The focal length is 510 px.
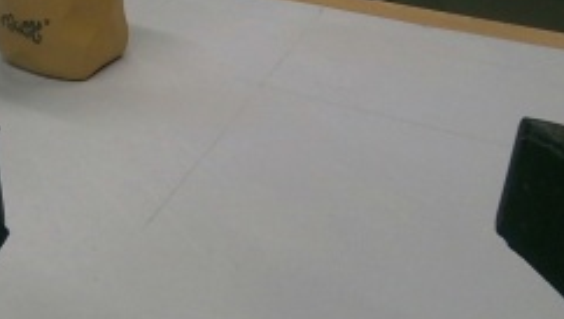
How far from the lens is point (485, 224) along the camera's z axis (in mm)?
233

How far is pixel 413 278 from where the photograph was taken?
20.3 centimetres

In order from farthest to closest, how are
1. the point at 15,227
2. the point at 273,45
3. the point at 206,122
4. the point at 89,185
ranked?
the point at 273,45 → the point at 206,122 → the point at 89,185 → the point at 15,227

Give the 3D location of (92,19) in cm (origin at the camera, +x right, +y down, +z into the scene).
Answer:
(-10.9, -8.0, 27.4)

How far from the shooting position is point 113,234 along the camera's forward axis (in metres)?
0.200

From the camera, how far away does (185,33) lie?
36.0 centimetres

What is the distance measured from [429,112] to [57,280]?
0.714ft

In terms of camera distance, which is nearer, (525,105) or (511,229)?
(511,229)

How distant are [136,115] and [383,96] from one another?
0.146 metres

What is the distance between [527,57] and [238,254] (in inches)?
10.91

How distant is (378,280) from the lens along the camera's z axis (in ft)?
0.658

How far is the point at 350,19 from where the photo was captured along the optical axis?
407 mm

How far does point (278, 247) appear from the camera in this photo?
0.678 ft

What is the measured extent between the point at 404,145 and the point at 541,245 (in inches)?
7.45

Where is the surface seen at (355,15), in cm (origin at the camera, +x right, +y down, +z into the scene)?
(5.8, -11.7, 41.4)

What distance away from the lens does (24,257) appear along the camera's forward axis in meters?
0.184

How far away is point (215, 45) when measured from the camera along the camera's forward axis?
348mm

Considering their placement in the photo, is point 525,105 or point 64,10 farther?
point 525,105

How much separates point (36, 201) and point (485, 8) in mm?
1651

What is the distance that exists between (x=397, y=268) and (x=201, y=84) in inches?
6.26

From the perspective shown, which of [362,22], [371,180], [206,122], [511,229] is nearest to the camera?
[511,229]

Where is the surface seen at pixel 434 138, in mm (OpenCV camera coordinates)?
(79, -12, 281)

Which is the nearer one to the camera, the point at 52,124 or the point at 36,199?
the point at 36,199
